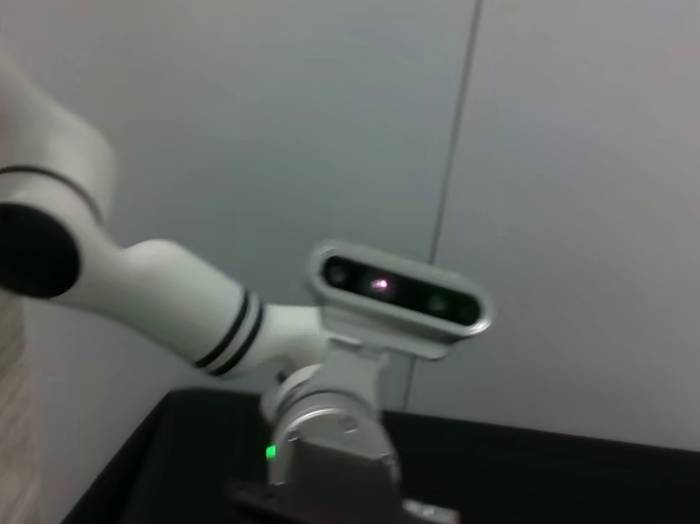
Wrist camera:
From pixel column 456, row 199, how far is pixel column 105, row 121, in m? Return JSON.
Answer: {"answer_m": 0.332}
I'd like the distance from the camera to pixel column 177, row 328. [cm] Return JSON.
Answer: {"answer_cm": 44.2}
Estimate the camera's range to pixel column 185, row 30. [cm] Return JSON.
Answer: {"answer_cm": 68.4}
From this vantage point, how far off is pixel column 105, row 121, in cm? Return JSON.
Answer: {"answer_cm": 72.7}
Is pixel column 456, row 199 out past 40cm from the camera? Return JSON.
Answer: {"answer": true}
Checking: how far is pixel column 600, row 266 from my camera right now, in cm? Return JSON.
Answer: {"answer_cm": 76.2}
